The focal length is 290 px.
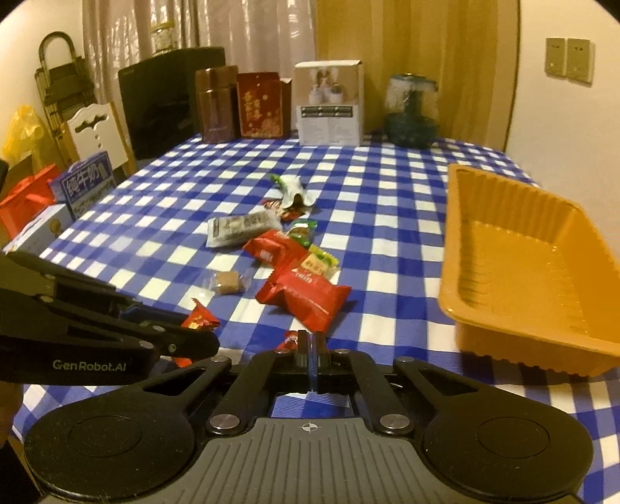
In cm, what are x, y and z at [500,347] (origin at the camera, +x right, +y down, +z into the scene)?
(13.5, 5.6, 16.6)

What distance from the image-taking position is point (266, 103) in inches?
22.60

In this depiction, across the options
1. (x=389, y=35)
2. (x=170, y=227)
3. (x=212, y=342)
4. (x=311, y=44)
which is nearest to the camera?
(x=212, y=342)

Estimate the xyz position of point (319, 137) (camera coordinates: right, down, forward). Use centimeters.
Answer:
(2.4, -27.7, 57.2)

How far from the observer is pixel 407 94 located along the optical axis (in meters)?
0.49

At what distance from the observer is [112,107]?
1.12 metres

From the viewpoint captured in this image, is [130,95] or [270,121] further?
[130,95]

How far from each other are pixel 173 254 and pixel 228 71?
503 millimetres

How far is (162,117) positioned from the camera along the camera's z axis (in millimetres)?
799

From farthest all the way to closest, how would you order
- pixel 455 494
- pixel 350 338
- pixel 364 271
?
pixel 364 271, pixel 350 338, pixel 455 494

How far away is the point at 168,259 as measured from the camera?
0.30 m

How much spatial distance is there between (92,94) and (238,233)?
93.78 inches

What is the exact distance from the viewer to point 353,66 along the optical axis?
1.497 feet

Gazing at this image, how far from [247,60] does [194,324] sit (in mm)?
1622

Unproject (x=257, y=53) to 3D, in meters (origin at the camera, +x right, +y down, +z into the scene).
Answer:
(-0.274, -1.154, 1.236)

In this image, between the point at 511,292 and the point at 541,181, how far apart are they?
0.40 meters

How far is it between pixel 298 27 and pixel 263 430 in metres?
1.64

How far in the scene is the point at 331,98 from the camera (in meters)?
0.51

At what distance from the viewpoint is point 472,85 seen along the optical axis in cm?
51.9

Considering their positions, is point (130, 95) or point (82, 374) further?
point (130, 95)

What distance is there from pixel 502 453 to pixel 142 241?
393 mm

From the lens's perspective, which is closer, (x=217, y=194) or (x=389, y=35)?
(x=217, y=194)

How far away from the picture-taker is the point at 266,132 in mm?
620
